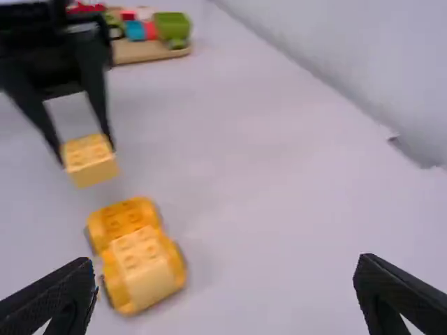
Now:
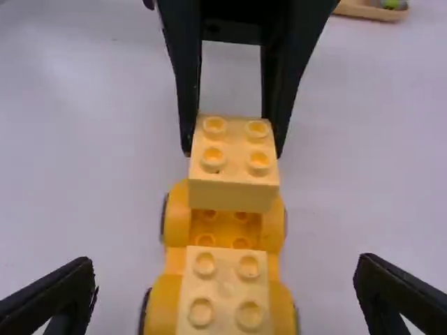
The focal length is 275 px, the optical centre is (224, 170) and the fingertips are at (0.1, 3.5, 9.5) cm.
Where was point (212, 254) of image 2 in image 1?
[124, 238]
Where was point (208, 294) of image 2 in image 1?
[129, 253]
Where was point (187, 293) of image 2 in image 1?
[120, 258]
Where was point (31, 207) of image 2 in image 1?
out of view
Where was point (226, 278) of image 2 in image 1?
[135, 244]
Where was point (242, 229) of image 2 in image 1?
[135, 224]
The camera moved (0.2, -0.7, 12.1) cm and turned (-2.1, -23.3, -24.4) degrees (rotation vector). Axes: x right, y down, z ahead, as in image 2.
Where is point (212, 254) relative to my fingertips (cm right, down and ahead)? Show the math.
Match in image 1: (124, 238)
Lens distortion: small
With the camera's turn undone = (124, 238) rotated by (2.1, 23.3, 24.4) degrees = (222, 202)
Disparity in y = 202 - 254 = -52 px
Pixels from centre = 202 - 170 = 32 px
Depth = (focal length * move down - pixels from centre * move ahead) / disparity = (275 * (-0.7) - 32 * 12.1) / (-52) = (-192.5 - 387.2) / (-52) = -579.7 / (-52) = 11.1 cm
Right of the camera = (x - centre x) * depth / focal length = (212 - 224) * 11.1 / 275 = -0.5 cm
Down from the camera = (y - centre y) * depth / focal length = (254 - 170) * 11.1 / 275 = 3.4 cm
From the fingertips = (right, down, depth) - fingertips = (-0.5, 3.4, 11.1) - (0.1, 3.5, 9.5) = (-0.6, -0.1, 1.6) cm
If I closed now, would that point be between the fingertips? maybe
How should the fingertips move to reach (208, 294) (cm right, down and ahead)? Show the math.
Match in image 1: (129, 253)
Lens distortion: small
With the camera's turn undone = (129, 253) rotated by (2.1, 23.3, 24.4) degrees = (220, 216)
Disparity in y = 216 - 294 = -78 px
Pixels from centre = 216 - 170 = 46 px
Depth = (focal length * move down - pixels from centre * move ahead) / disparity = (275 * (-0.7) - 46 * 12.1) / (-78) = (-192.5 - 556.6) / (-78) = -749.1 / (-78) = 9.6 cm
Right of the camera = (x - centre x) * depth / focal length = (208 - 224) * 9.6 / 275 = -0.6 cm
Down from the camera = (y - centre y) * depth / focal length = (294 - 170) * 9.6 / 275 = 4.3 cm
From the fingertips = (right, down, depth) - fingertips = (-0.6, 4.3, 9.6) - (0.1, 3.5, 9.5) = (-0.7, 0.8, 0.1) cm
If I closed now, would that point be between the fingertips? yes
